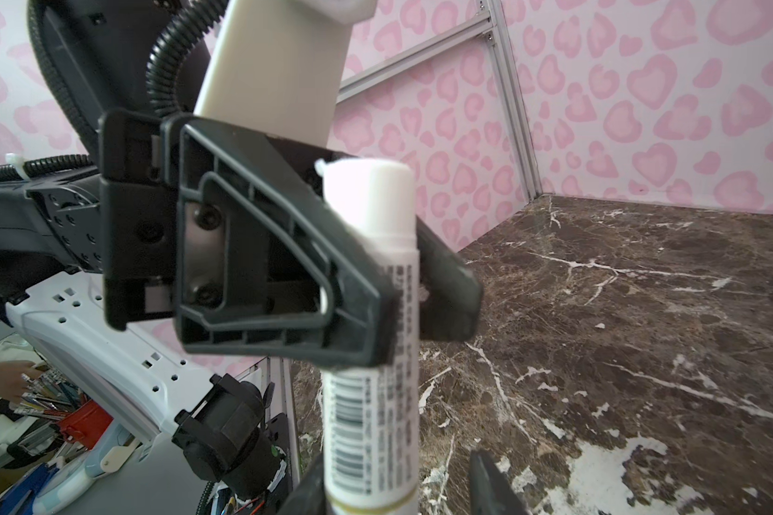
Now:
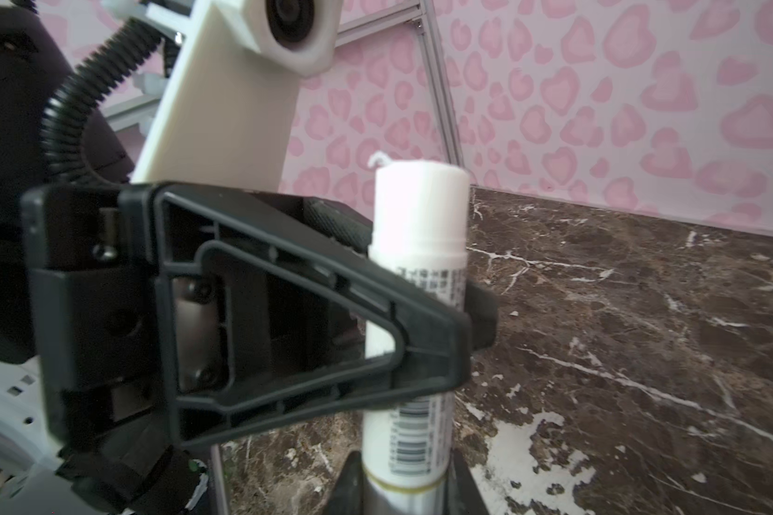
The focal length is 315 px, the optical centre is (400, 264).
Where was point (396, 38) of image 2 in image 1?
[467, 53]
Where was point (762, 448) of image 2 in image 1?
out of view
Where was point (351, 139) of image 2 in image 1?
[422, 154]
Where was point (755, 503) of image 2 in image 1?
out of view
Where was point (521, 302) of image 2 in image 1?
[609, 314]
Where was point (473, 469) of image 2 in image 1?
[551, 490]
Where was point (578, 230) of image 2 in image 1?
[681, 234]
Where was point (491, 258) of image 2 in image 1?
[571, 267]
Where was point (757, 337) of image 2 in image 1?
out of view
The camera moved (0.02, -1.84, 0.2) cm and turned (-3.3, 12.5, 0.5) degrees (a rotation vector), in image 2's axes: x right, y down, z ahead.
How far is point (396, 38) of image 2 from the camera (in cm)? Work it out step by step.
Same point in image 1: (467, 53)
Lens distortion: small, but non-square pixels can throw off triangulation
Depth ≈ 70.2 cm
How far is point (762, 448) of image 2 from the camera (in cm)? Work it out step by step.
Same point in image 1: out of view, so can't triangulate
Depth ≈ 25.5 cm
